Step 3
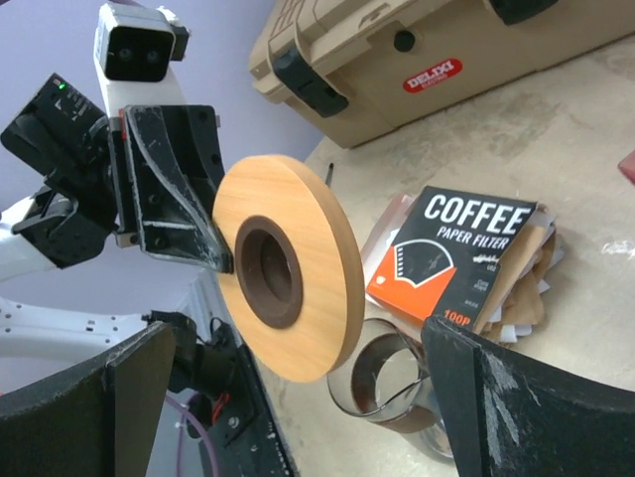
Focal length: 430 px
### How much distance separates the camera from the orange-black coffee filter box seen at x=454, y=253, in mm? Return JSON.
{"answer_mm": 380}

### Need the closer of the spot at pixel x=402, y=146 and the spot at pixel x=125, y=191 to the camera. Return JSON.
{"answer": "spot at pixel x=125, y=191"}

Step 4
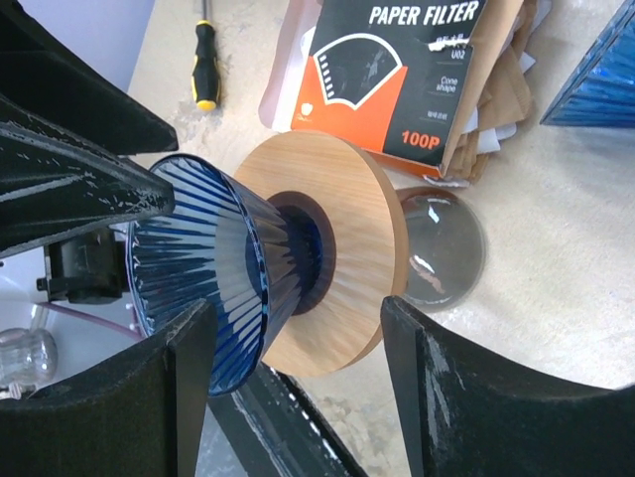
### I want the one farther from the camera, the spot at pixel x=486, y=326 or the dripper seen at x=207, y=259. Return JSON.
{"answer": "spot at pixel x=486, y=326"}

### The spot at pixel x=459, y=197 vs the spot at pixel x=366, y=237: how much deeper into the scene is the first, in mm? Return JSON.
{"answer_mm": 120}

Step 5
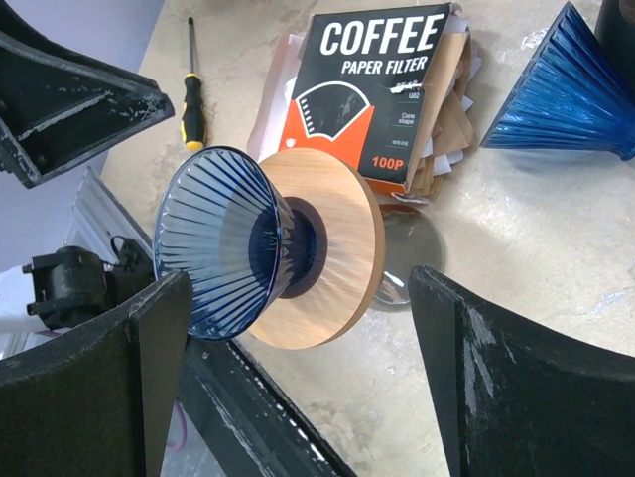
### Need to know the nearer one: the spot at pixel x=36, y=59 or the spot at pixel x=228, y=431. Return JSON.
{"answer": "spot at pixel x=36, y=59"}

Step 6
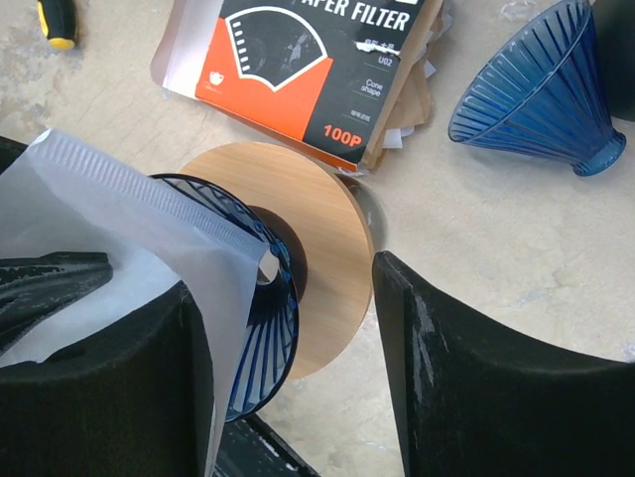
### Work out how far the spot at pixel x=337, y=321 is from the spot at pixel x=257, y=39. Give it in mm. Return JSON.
{"answer_mm": 197}

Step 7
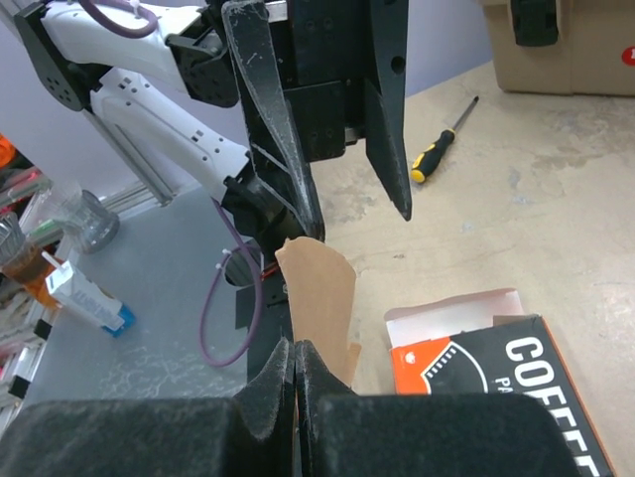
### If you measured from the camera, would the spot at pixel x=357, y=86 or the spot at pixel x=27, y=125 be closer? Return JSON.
{"answer": "spot at pixel x=357, y=86"}

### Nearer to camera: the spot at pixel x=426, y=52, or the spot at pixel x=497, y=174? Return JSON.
{"answer": "spot at pixel x=497, y=174"}

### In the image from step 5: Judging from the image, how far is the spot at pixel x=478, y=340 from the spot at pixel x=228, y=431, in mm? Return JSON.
{"answer_mm": 438}

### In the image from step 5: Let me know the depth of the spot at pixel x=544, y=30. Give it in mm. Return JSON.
{"answer_mm": 331}

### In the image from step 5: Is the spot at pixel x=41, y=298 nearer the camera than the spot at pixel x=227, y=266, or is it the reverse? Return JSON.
{"answer": "spot at pixel x=227, y=266"}

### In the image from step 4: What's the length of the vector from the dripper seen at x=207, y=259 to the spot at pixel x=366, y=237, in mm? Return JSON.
{"answer_mm": 84}

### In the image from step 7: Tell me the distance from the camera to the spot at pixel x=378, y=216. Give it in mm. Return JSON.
{"answer_mm": 519}

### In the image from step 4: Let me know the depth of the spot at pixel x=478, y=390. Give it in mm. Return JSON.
{"answer_mm": 78}

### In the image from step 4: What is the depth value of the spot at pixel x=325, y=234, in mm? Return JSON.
{"answer_mm": 200}

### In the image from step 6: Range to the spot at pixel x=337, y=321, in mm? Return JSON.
{"answer_mm": 200}

